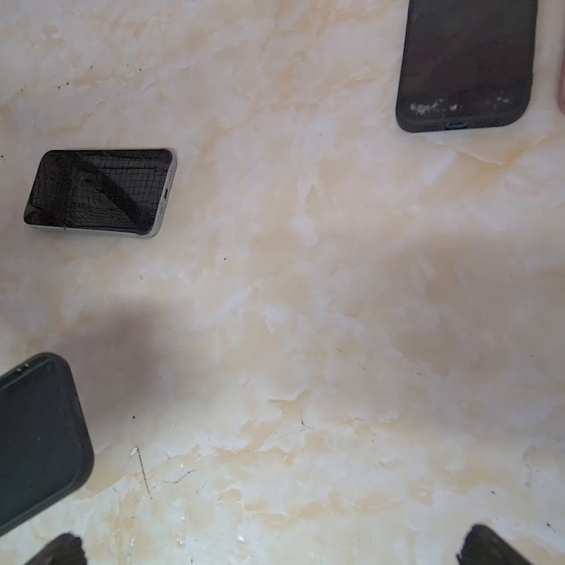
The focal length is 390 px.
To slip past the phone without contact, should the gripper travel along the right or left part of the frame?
Right.

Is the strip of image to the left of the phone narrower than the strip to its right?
Yes.

